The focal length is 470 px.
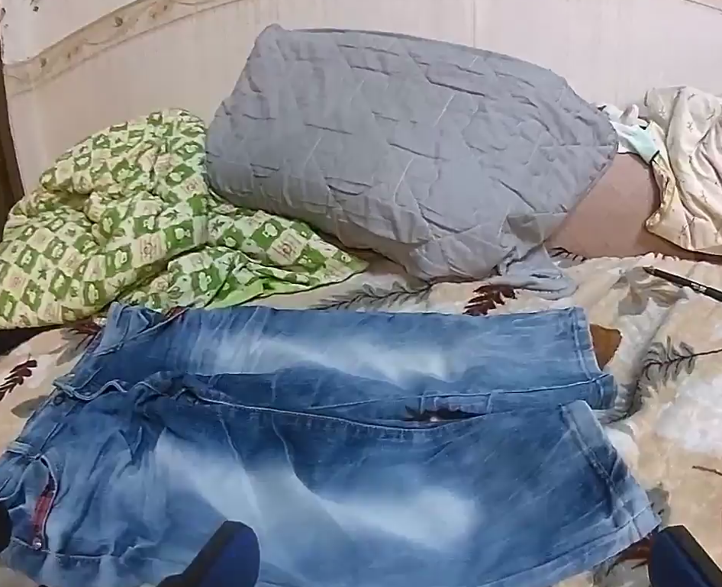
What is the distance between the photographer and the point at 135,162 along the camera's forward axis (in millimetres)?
708

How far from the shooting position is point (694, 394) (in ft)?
1.17

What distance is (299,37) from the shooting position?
738 millimetres

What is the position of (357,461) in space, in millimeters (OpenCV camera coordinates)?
(-5, 122, 328)

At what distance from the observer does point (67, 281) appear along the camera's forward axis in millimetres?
604

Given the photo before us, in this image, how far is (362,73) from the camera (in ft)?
2.15

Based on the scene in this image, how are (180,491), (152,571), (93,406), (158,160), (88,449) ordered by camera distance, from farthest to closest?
(158,160), (93,406), (88,449), (180,491), (152,571)

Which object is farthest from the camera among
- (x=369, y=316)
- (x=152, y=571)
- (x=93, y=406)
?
(x=369, y=316)

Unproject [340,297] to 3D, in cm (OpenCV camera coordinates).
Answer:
(-2.6, 0.5, 59.5)

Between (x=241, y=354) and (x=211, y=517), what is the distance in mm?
211

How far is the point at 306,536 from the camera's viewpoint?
10.78 inches

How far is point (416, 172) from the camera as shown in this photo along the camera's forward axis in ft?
1.88

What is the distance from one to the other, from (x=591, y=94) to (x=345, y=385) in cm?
79.9

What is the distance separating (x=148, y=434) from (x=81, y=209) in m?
0.55

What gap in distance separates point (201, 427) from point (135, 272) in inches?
12.37

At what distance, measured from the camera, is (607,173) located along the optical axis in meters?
0.64

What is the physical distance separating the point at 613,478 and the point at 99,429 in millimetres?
414

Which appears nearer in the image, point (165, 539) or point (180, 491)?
point (165, 539)

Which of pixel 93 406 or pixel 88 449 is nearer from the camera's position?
pixel 88 449

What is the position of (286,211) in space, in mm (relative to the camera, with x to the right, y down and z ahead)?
(-106, -117, 654)

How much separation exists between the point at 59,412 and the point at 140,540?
204 millimetres

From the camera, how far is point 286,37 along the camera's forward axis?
0.75 meters

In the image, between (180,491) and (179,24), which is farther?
(179,24)
